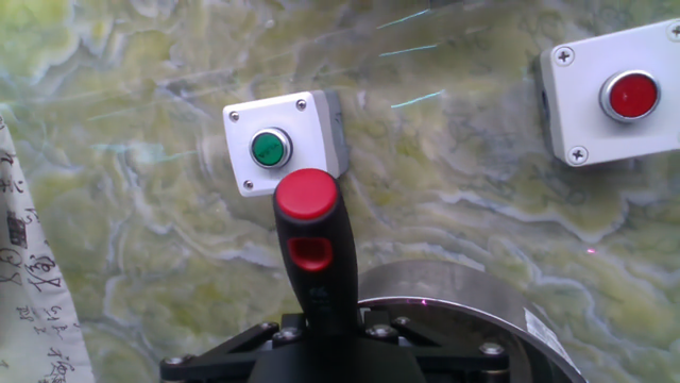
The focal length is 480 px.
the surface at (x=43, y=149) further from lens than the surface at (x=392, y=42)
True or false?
True.
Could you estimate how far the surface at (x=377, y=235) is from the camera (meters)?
0.42 meters or so.
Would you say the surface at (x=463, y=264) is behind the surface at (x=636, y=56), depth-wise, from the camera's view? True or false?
True.
